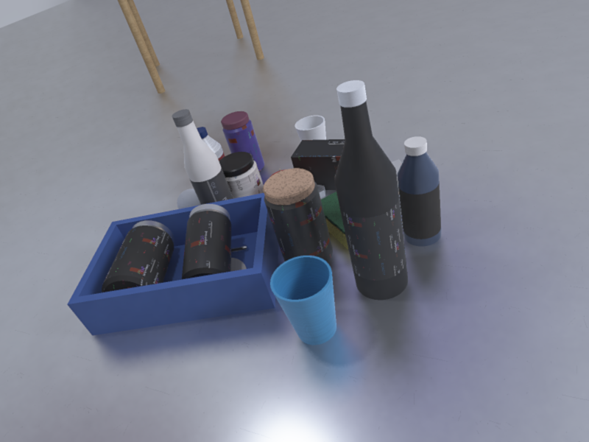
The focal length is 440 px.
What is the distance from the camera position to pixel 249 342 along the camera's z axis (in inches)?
24.49

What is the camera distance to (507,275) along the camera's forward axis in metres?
0.609

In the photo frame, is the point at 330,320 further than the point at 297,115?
No

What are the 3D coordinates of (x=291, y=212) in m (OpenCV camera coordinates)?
(-0.005, -0.012, 0.628)

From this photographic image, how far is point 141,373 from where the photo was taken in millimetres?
623

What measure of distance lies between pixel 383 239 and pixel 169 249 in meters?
0.387

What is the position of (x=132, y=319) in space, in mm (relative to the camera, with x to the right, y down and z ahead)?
(-248, 150, 681)

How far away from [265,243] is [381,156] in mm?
242

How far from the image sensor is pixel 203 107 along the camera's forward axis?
4.527ft

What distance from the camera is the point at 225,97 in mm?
1406

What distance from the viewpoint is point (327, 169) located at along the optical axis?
2.751ft

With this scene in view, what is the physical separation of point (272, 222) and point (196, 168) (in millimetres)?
190

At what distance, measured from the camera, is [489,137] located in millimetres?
885

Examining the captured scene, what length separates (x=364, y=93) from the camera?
475mm

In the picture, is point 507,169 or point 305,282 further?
point 507,169

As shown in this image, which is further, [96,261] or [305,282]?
[96,261]

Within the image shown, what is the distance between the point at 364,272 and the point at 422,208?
13.3 cm
